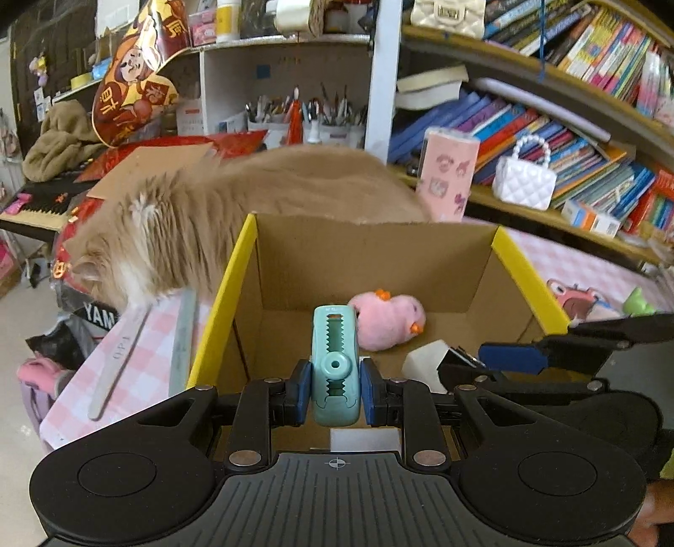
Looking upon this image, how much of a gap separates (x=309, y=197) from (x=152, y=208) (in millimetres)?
191

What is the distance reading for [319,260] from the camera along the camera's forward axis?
29.3cm

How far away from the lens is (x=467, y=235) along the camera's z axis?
11.04 inches

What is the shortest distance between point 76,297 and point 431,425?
56.3 centimetres

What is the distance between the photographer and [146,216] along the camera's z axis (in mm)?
308

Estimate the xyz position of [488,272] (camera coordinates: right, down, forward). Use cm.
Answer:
(15.2, -1.9, 29.6)

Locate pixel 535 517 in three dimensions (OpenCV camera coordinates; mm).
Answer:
(35, 41, 37)

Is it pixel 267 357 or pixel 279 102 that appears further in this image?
pixel 279 102

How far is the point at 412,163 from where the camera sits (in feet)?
1.92

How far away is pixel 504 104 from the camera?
47.2 cm

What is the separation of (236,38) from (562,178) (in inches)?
30.02

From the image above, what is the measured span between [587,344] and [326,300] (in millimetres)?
246

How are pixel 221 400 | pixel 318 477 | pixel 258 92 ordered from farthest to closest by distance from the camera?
pixel 258 92 → pixel 221 400 → pixel 318 477

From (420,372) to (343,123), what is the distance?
631mm

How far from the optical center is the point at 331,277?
0.31 metres

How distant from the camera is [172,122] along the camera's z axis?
701 mm

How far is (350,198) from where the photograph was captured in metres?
0.38

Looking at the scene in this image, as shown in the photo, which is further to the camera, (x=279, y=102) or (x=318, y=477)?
(x=279, y=102)

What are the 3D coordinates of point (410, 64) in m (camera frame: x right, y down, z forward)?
(0.141, -0.446, 0.494)

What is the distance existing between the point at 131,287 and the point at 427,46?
643 mm

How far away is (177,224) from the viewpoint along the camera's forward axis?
0.32 m

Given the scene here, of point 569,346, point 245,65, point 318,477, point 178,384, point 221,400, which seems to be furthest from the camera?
point 245,65

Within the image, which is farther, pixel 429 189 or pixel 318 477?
pixel 429 189
